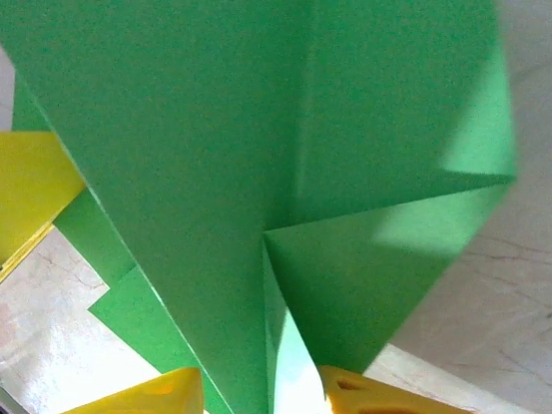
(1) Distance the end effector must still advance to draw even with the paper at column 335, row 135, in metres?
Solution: Close to 0.019 metres.
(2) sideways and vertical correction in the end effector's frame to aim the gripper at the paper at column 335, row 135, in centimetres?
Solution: It's 1.8 centimetres right and 5.5 centimetres up in the gripper's frame.
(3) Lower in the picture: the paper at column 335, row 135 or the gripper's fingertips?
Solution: In the picture, the gripper's fingertips appear lower than the paper at column 335, row 135.
